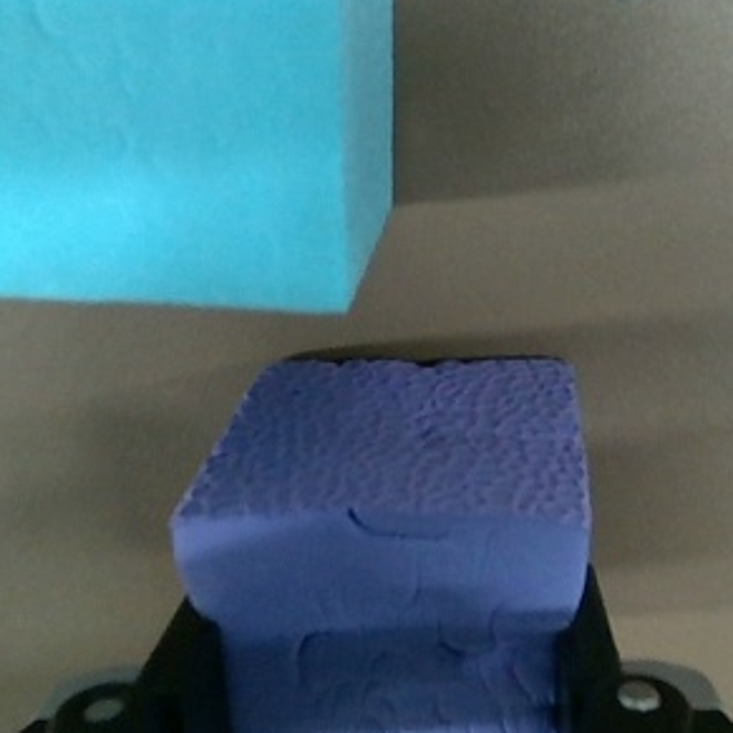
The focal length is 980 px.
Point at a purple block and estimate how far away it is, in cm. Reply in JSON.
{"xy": [381, 530], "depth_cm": 12.8}
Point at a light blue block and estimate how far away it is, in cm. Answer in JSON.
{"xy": [117, 18], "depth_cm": 11.3}
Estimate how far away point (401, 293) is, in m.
0.183
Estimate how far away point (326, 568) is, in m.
0.129
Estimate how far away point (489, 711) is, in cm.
13.3
